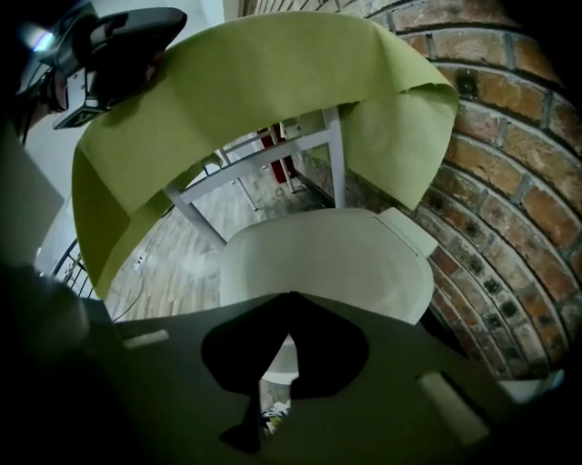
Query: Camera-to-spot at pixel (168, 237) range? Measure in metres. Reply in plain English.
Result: 1.333 metres or so.
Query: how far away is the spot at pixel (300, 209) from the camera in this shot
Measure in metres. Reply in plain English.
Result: It's 0.953 metres away.
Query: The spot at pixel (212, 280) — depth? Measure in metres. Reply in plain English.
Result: Maybe 0.766 metres.
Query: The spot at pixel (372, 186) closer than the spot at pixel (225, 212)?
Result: yes
